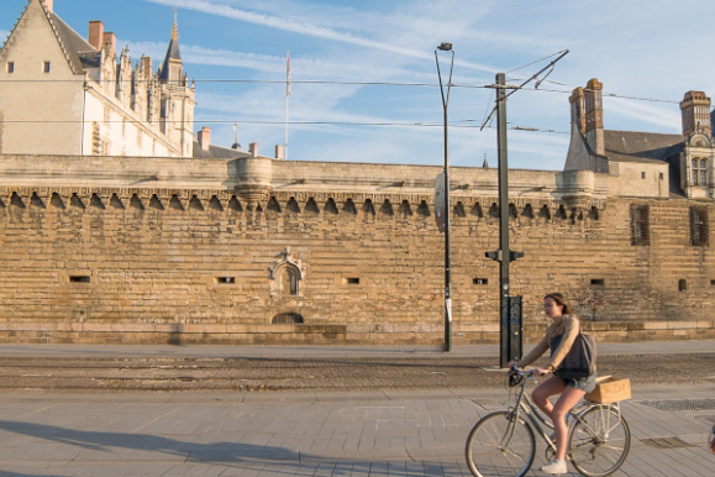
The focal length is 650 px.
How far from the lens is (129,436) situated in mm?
6860

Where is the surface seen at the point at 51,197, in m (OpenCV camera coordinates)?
(-13.84, -1.80, 28.79)

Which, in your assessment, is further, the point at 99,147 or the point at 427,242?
the point at 99,147

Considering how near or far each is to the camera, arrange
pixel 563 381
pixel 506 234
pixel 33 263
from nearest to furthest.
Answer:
pixel 563 381 → pixel 506 234 → pixel 33 263

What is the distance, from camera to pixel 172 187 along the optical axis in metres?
29.3

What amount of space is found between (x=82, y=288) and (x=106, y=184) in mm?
4810

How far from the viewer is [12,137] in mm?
37342

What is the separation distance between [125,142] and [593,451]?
4394cm

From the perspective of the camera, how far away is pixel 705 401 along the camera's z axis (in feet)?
29.9

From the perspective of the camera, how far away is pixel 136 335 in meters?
19.3

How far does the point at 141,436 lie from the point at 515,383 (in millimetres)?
4095

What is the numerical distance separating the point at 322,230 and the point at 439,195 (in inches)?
447

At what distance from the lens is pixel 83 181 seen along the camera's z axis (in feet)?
95.3

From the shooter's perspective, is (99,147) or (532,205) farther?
(99,147)

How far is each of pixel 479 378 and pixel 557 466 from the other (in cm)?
727

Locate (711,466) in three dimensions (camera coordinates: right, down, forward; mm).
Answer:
(3126, 2031, 5696)

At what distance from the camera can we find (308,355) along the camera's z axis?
655 inches

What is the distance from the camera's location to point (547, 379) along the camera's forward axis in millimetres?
5527

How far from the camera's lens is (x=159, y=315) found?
93.6 ft

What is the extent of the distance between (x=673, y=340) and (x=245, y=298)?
1743 centimetres

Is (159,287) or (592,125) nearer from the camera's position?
(159,287)

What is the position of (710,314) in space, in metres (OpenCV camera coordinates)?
(18.41, 4.08, 34.25)

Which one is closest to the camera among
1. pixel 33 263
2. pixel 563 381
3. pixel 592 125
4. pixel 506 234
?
pixel 563 381
